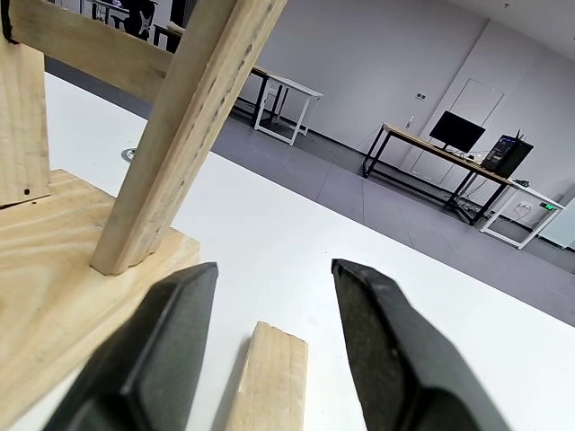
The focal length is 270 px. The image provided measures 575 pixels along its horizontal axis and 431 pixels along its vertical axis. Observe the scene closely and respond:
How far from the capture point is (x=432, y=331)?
6.0 centimetres

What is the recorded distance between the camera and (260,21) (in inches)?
4.52

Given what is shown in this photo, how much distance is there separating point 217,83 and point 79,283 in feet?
0.394

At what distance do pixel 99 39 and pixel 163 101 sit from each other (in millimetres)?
48

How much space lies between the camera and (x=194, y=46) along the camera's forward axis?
108 mm

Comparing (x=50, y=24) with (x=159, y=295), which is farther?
(x=50, y=24)

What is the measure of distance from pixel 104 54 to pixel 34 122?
7.4 cm

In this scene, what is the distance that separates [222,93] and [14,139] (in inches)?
5.07

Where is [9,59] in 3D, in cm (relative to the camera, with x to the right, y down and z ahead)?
(-14.2, -9.0, 13.5)

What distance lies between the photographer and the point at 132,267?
157 millimetres

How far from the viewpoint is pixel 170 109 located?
0.118 meters

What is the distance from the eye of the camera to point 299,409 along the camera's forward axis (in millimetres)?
131

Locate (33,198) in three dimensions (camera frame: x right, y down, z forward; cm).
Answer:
(-16.4, -2.4, 17.6)

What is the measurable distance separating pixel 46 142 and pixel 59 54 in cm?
6.3

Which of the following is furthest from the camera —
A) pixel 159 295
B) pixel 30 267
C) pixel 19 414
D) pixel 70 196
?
pixel 70 196

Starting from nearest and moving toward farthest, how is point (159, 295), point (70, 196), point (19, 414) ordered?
point (159, 295) < point (19, 414) < point (70, 196)

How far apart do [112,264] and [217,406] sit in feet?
0.304

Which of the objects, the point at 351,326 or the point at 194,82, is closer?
the point at 351,326

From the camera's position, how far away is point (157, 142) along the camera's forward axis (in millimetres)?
123

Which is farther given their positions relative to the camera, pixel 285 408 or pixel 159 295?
pixel 285 408

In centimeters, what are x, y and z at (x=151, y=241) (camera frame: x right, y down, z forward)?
(-7.7, 0.4, 15.7)

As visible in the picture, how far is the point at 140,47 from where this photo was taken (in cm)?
12.2

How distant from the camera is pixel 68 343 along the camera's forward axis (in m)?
0.116
